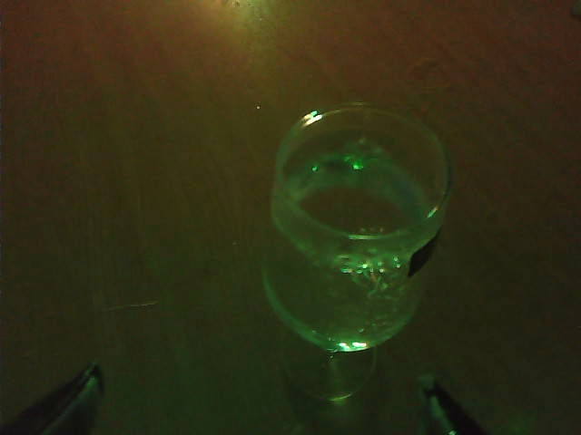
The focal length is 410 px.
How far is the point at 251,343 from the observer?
327 millimetres

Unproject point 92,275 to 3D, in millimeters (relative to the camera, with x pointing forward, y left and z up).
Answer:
(364, 181, -50)

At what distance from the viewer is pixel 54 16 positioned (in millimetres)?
582

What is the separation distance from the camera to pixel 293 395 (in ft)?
1.003

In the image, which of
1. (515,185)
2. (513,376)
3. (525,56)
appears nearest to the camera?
(513,376)

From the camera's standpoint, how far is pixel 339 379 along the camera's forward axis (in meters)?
0.311

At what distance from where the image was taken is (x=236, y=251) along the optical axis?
371 millimetres

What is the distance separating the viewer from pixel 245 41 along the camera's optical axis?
537 mm

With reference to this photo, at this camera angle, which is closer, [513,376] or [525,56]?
[513,376]

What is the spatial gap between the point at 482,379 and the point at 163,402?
23.7 centimetres

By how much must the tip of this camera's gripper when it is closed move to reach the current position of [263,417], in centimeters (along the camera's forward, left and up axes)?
(20.4, 1.6, -10.6)

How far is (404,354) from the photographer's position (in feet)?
1.046

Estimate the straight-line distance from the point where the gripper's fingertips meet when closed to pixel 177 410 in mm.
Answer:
245

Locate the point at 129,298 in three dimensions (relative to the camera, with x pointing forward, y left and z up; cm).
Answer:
(35.1, 14.3, -6.8)

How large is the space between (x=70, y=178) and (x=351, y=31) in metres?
0.383

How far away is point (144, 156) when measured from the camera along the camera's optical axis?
436 millimetres

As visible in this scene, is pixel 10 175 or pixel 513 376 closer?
pixel 513 376

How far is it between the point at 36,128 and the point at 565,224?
1.815 feet

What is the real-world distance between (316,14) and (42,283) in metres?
0.463

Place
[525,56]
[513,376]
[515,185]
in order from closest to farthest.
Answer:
[513,376], [515,185], [525,56]

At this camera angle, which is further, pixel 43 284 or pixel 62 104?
pixel 62 104

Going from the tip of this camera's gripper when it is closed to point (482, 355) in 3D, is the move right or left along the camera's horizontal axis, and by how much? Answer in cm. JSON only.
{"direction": "right", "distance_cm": 15.0}

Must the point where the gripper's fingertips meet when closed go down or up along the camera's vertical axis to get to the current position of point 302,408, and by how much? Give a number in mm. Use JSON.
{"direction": "down", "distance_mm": 100}

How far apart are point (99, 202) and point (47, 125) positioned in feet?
0.452

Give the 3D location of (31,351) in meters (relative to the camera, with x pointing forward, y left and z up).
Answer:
(0.329, 0.213, -0.106)

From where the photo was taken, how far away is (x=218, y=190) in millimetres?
409
